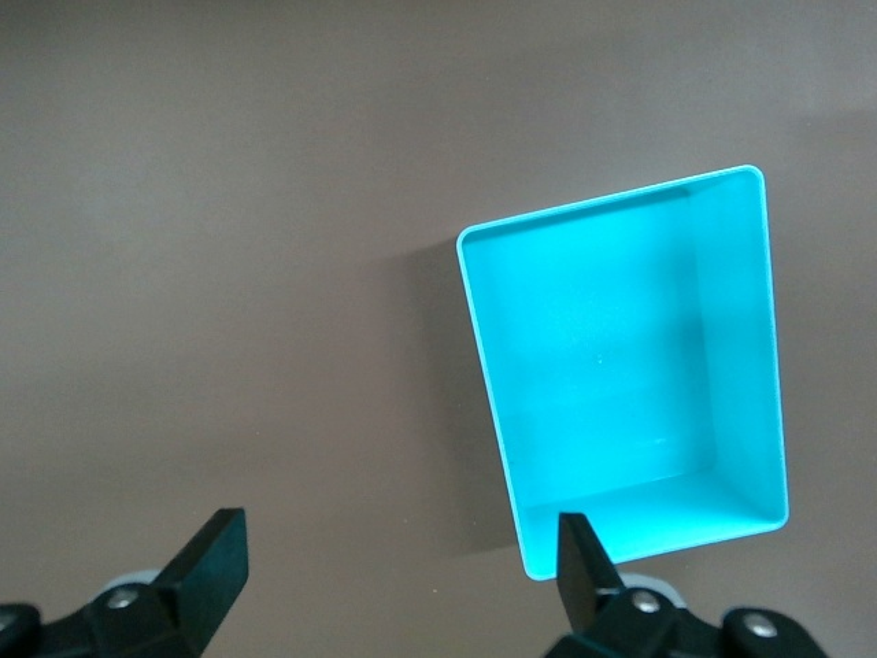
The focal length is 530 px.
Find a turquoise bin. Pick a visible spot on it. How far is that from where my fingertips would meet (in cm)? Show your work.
Where the fingertips would meet: at (406, 524), depth ≈ 16.4 cm
Turquoise bin: at (622, 307), depth ≈ 52.3 cm
Ahead = object depth - fingertip depth = 52.3 - 16.4 = 35.9 cm
Right of the fingertips ≈ 18.9 cm
Down from the fingertips ≈ -8.3 cm
Straight-line distance = √(ahead² + right² + down²) = √(35.9² + 18.9² + (-8.3)²) = 41.4 cm
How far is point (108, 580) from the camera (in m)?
0.57
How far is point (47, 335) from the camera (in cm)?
51.2
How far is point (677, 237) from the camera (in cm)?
51.0
